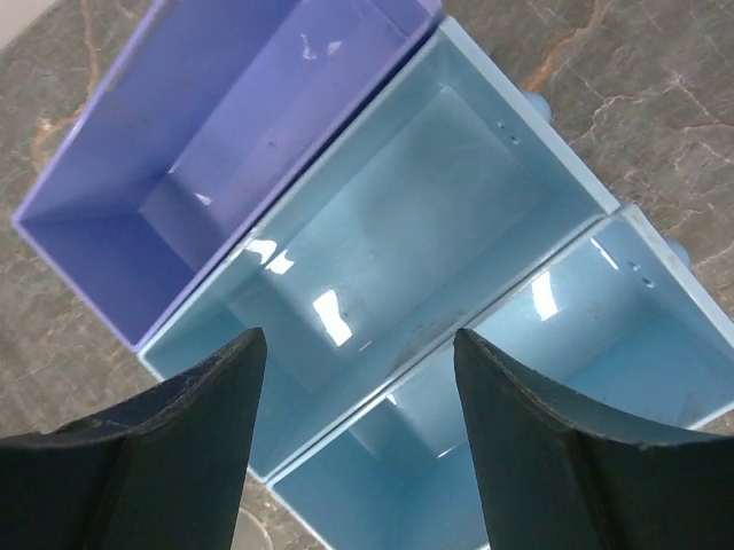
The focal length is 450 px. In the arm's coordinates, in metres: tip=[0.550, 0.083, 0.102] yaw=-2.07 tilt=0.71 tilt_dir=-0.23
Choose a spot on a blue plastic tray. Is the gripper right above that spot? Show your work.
Blue plastic tray: pixel (613, 320)
Spot straight below the gripper: (396, 287)
Error right in the picture ≈ 0.101 m
Error up in the picture ≈ -0.012 m
Picture right, in the arm's axes = (cos(yaw), sin(yaw)) = (cos(-2.07), sin(-2.07)) = (-0.479, -0.878)
Picture up, in the arm's axes = (-sin(yaw), cos(yaw)) = (0.878, -0.479)
Move = error right × picture right + error up × picture up = 0.101 × (-0.479, -0.878) + (-0.012) × (0.878, -0.479) = (-0.059, -0.083) m
Target = tip + move = (0.550, 0.083) + (-0.059, -0.083) = (0.491, 0.000) m
Distance to move = √((-0.059)² + (-0.083)²) = 0.102 m
Lined up (within 0.02 m)? 0.102 ≥ 0.02, so no
